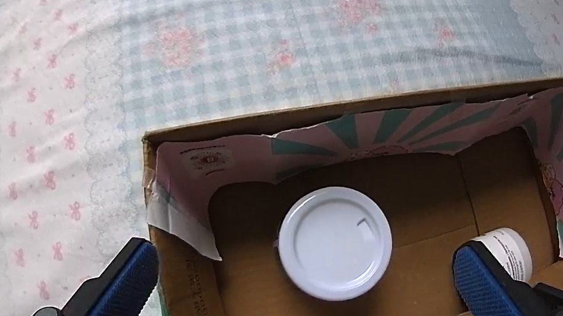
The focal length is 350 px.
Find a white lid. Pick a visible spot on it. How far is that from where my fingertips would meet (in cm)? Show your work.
Where the fingertips would meet: at (308, 234), depth ≈ 13.1 cm
White lid: at (335, 235), depth ≈ 20.3 cm
Ahead = object depth - fingertip depth = 20.3 - 13.1 = 7.2 cm
Right of the fingertips ≈ 1.5 cm
Down from the fingertips ≈ 2.0 cm
Total distance = √(ahead² + right² + down²) = √(7.2² + 1.5² + 2.0²) = 7.6 cm
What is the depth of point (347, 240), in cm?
20.3
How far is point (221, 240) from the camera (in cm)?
23.9
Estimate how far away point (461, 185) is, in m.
0.274
